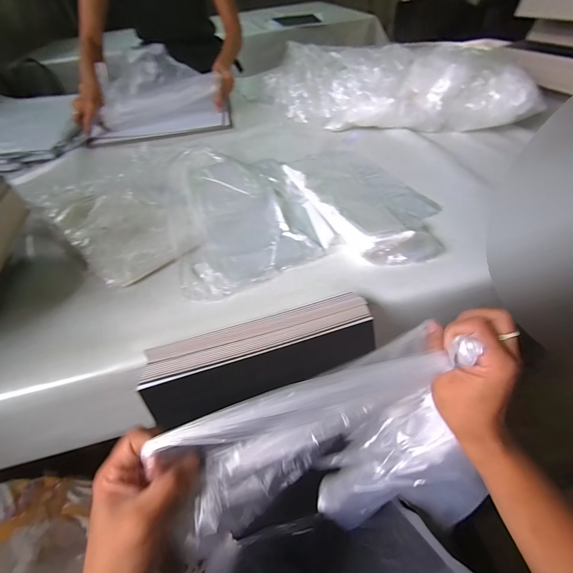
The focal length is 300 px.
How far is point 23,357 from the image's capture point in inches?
14.56

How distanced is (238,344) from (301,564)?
0.907 ft

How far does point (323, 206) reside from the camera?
50.1 cm

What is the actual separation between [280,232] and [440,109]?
49.8 cm

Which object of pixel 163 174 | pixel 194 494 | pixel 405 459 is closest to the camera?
pixel 194 494

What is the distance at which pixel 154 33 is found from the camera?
105.2cm

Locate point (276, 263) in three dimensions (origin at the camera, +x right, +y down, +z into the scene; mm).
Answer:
(-14, -33, 447)

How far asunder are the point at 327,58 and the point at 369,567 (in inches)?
36.81

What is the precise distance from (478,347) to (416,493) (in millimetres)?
316

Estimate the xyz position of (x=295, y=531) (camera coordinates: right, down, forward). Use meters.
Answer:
(0.013, 0.364, 0.451)

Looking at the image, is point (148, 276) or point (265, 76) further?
point (265, 76)

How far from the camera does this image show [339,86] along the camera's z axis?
0.717m

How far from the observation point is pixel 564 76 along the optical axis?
681mm

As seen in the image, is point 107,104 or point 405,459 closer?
point 405,459

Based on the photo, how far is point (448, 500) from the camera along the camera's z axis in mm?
394

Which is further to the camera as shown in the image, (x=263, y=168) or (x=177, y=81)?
(x=177, y=81)

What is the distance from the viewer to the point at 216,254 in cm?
46.6

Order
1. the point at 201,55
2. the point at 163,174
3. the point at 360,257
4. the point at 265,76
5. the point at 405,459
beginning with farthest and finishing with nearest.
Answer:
the point at 201,55, the point at 265,76, the point at 163,174, the point at 360,257, the point at 405,459

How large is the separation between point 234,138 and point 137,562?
2.459 feet

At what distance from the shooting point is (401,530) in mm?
386

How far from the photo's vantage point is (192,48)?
112.5 cm

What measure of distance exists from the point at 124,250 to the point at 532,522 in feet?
1.818

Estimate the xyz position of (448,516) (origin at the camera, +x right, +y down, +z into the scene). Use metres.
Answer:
(0.215, 0.305, 0.402)
